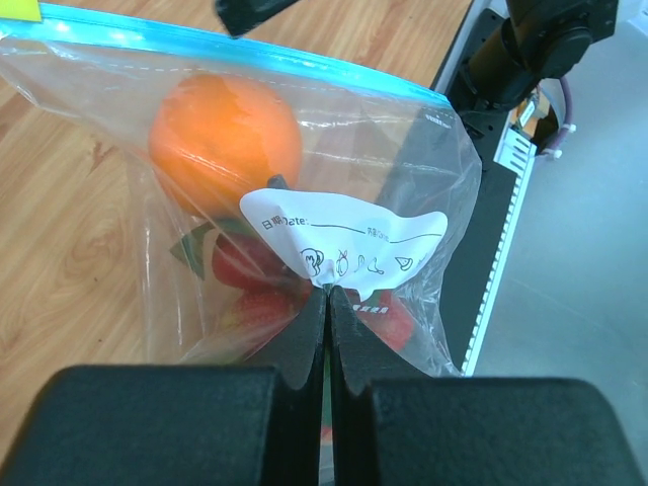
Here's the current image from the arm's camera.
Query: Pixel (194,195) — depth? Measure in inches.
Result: 7 inches or so.
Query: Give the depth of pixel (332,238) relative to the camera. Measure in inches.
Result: About 5 inches from the camera.
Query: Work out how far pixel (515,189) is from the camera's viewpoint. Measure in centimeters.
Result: It's about 39 centimeters away.
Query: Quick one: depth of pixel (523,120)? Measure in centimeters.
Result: It's roughly 42 centimeters from the lens.
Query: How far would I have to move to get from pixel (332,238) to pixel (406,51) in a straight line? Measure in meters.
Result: I'd say 0.34 meters.
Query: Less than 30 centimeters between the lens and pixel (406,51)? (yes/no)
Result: no
